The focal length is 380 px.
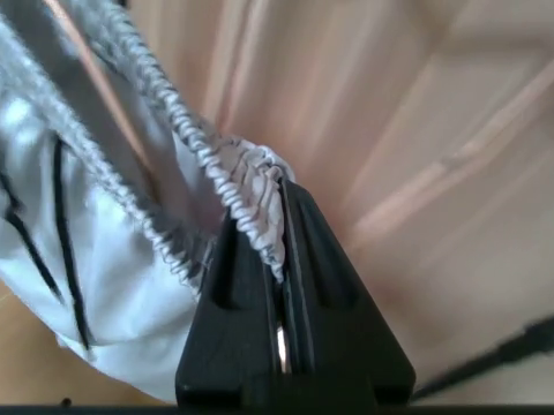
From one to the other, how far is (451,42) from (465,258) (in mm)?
404

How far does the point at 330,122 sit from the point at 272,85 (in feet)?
0.401

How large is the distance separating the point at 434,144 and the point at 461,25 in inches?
7.23

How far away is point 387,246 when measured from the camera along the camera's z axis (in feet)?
2.649

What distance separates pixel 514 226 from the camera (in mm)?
638

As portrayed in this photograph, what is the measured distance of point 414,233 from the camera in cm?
75.0

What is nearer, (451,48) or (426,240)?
(451,48)

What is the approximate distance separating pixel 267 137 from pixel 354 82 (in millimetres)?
218

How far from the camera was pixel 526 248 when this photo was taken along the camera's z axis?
651 mm

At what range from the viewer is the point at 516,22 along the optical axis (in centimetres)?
46.3

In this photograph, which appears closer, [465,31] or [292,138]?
[465,31]

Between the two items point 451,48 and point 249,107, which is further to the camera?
point 249,107

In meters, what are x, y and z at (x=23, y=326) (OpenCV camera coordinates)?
(-0.669, 0.317, 0.919)

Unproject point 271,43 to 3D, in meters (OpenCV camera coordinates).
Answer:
(-0.010, -0.273, 0.619)

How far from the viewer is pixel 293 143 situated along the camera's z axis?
0.737 metres

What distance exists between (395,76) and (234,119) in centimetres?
33.2

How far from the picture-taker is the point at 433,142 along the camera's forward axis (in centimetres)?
61.3

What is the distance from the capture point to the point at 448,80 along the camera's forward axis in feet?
1.756

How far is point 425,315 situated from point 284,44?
0.662 m

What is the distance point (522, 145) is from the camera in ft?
1.813

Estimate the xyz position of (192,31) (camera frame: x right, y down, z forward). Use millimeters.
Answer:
(-157, -323, 670)
